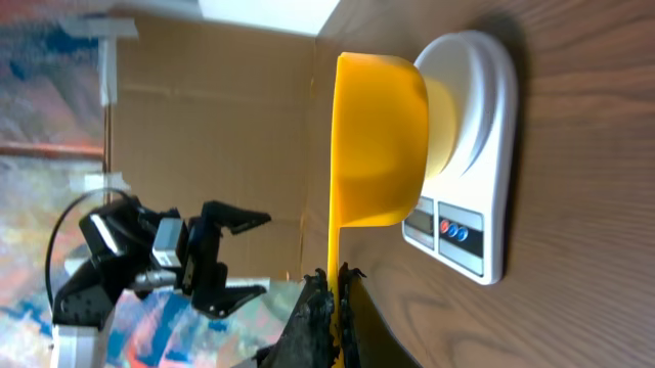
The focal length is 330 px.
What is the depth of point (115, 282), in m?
0.423
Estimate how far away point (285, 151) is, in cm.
108.2
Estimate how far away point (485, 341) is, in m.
0.290
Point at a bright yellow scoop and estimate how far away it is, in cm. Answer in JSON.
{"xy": [381, 209], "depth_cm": 10.2}
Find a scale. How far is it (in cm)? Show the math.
Location: (453, 226)
Opposite edges: (452, 267), (470, 30)
Size in pixels = √((470 - 452)² + (267 - 30)²) = 238 px
Physical size ≈ 21.5 cm
Distance from the camera = focal length · physical size / size in pixels = 330 · 21.5 / 238 = 29.8 cm
